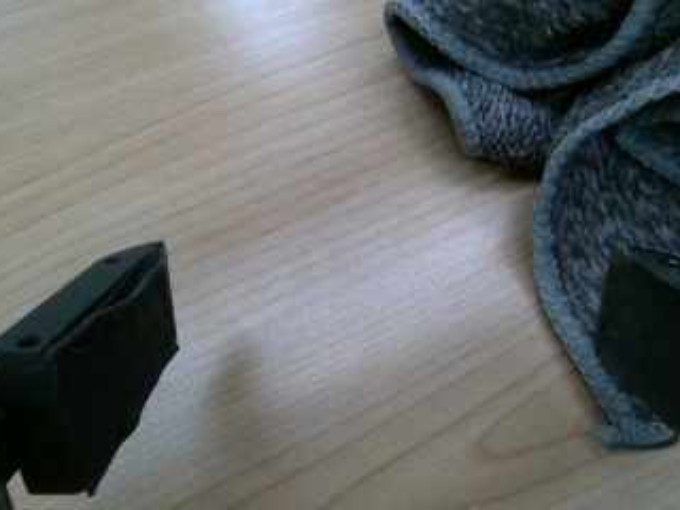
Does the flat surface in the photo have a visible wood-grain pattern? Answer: Yes, it does.
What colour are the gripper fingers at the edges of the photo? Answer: The gripper fingers are black.
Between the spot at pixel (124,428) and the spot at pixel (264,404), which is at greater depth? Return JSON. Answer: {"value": "spot at pixel (264,404)"}
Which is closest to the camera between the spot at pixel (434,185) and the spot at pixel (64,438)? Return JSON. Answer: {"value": "spot at pixel (64,438)"}
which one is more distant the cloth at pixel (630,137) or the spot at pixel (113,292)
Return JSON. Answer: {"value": "cloth at pixel (630,137)"}
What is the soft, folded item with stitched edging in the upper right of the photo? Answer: A grey cloth.
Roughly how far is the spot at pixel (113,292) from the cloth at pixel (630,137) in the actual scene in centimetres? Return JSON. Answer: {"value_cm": 12.2}
